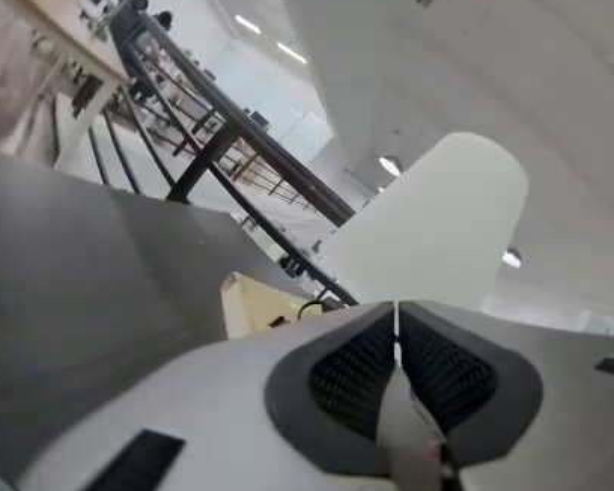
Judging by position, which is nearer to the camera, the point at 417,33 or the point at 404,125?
the point at 417,33

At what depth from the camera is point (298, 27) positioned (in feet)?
6.015

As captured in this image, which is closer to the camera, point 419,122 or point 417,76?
point 417,76

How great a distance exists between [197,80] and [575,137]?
3556 mm

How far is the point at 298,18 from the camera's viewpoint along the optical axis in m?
1.713

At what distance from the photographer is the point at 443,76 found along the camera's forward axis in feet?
7.112

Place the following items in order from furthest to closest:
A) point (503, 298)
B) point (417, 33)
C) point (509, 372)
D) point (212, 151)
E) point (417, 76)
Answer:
point (503, 298), point (417, 76), point (417, 33), point (212, 151), point (509, 372)

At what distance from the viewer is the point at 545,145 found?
1.653m

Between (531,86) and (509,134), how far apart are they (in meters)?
0.968

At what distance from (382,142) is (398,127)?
631 mm

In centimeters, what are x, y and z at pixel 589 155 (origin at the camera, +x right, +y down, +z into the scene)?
(323.6, -88.8, 116.6)

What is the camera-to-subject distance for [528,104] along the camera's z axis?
4.710ft

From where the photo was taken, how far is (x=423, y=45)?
195.7 cm

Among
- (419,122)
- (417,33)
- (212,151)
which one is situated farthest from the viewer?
(419,122)

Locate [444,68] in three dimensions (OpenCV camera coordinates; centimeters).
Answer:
(170.2, -235.7, 203.5)

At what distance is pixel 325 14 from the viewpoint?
170.7cm

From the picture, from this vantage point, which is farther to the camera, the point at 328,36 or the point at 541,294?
the point at 541,294

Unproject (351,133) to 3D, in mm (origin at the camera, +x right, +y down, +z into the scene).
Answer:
(840, -2357, 4359)

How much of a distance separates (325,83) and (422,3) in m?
1.859

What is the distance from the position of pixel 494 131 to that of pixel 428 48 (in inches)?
63.30

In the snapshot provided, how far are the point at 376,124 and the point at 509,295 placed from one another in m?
5.619

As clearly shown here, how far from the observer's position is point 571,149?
4.428 feet

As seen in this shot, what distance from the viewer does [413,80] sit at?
2705 millimetres
